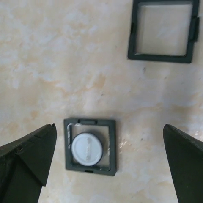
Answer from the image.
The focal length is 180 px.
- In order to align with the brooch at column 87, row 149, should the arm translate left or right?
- left
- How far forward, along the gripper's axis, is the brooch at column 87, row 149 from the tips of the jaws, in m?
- approximately 0.023m
